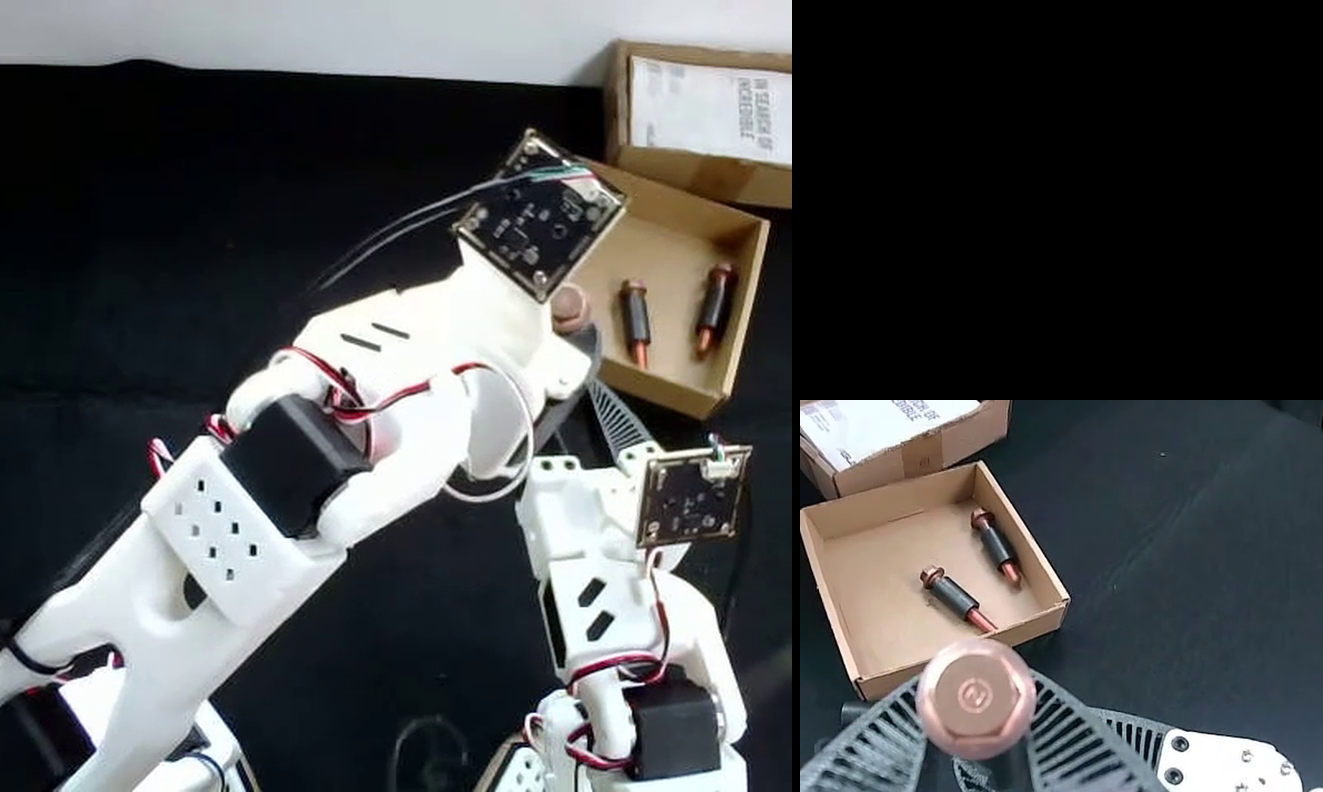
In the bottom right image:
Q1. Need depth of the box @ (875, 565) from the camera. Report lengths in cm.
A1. 36.7

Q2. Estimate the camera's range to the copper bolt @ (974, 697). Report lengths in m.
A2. 0.093

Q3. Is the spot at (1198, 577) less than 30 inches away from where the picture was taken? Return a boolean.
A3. true

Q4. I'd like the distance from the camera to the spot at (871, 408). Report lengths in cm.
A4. 40.2

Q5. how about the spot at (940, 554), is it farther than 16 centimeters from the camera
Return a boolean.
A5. true

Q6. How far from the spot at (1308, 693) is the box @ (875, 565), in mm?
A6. 336

